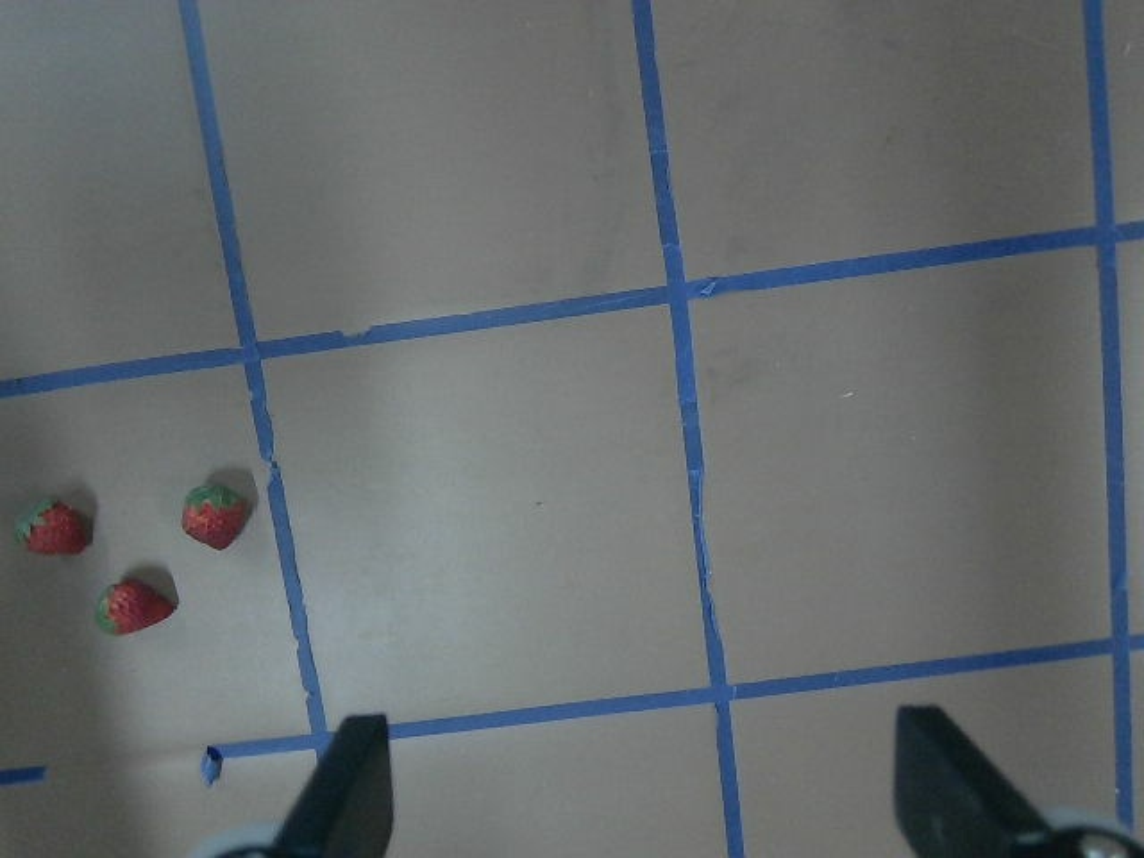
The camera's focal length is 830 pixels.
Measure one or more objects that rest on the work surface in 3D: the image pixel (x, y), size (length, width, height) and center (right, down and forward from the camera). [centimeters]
red strawberry: [213, 515], [3.2, 3.2, 2.9], [-20.0, 4.7, 46.9] cm
red strawberry: [52, 526], [2.9, 2.6, 2.9], [-29.4, 5.5, 47.2] cm
red strawberry: [127, 606], [3.3, 2.6, 2.9], [-24.9, 10.1, 47.7] cm

